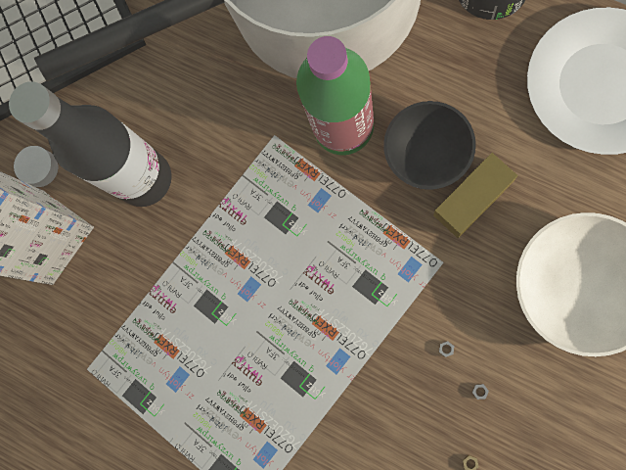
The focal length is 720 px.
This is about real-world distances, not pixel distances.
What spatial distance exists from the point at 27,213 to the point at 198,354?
20.7cm

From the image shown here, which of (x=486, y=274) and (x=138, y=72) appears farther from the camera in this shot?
(x=138, y=72)

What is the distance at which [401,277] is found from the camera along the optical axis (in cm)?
68.4

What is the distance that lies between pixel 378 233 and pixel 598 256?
204 millimetres

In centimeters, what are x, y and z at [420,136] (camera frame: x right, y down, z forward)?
(10.5, -9.6, 69.9)

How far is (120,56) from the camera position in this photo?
29.39 inches

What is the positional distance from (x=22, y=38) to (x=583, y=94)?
1.875ft

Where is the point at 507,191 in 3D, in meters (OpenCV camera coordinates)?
(0.186, -0.042, 0.685)

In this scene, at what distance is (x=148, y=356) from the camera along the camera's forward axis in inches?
27.56

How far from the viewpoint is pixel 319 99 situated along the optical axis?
0.58 m

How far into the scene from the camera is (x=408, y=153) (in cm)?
69.8

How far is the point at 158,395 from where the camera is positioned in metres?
0.69

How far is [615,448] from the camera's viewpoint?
639mm

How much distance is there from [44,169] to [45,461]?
288 mm

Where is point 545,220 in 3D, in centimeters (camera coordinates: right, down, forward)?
(22.0, -1.3, 67.7)

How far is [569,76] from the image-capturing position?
69.1cm

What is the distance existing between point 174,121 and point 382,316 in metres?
0.29

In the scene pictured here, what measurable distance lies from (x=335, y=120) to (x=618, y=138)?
0.28 metres

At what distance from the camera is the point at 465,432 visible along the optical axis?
65.6 centimetres

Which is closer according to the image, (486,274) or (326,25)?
(486,274)
